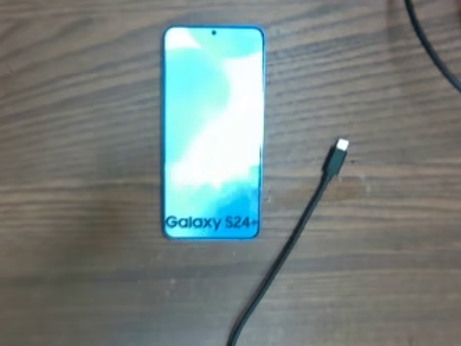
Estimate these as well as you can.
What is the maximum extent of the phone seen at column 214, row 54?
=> About 15.5 centimetres.
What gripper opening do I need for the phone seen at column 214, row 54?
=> Probably around 7.5 centimetres.
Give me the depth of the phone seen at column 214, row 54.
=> The phone seen at column 214, row 54 sits about 32.9 centimetres away.
